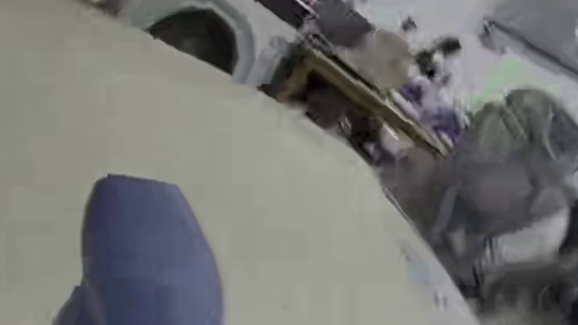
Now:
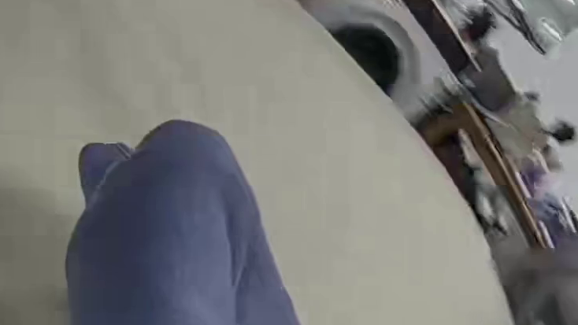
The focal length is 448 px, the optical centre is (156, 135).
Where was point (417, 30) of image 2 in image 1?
out of view
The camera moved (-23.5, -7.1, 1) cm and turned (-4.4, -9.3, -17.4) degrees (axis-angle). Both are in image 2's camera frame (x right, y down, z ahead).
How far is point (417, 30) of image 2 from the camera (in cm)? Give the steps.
Match in image 1: out of view, so can't triangulate
Depth by eye ≈ 127.5 cm
